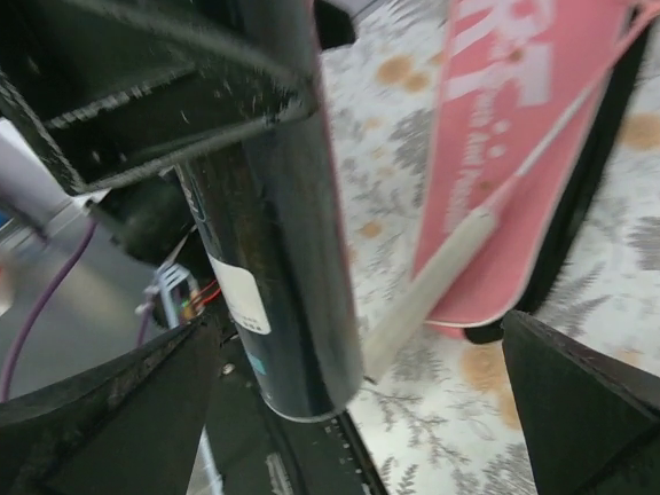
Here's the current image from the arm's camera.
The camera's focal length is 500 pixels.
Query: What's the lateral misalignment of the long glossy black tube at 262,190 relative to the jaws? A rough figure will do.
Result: 4 centimetres left
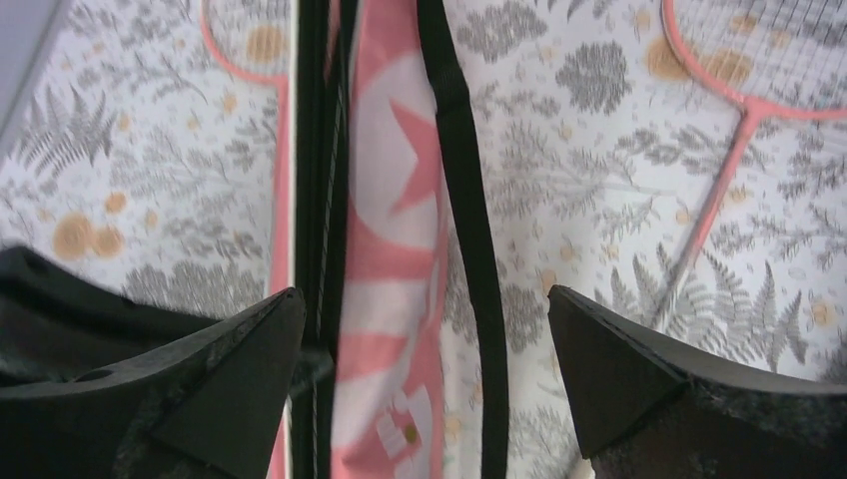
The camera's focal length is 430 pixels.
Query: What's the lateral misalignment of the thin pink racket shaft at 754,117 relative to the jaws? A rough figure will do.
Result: 24 centimetres right
